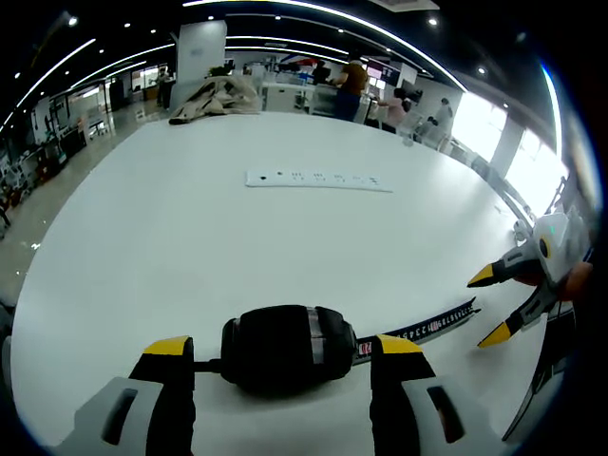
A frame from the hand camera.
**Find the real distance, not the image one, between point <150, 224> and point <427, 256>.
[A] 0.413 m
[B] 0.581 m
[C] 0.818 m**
A

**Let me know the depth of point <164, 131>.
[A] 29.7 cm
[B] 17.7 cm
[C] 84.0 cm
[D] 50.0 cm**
D

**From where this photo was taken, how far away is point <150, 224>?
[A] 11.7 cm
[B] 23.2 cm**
B

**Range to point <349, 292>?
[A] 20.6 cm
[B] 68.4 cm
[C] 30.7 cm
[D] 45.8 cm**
A

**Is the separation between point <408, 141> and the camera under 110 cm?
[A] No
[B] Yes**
B

